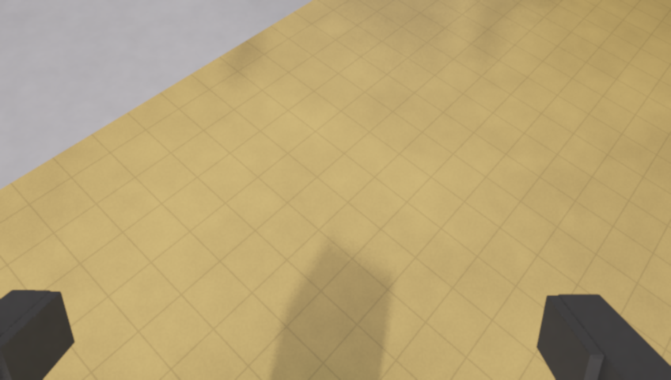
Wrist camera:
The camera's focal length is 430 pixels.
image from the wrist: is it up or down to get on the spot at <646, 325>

Down.

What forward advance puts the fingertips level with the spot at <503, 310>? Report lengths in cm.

~7.0 centimeters.

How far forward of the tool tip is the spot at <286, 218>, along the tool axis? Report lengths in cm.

~9.4 centimeters.

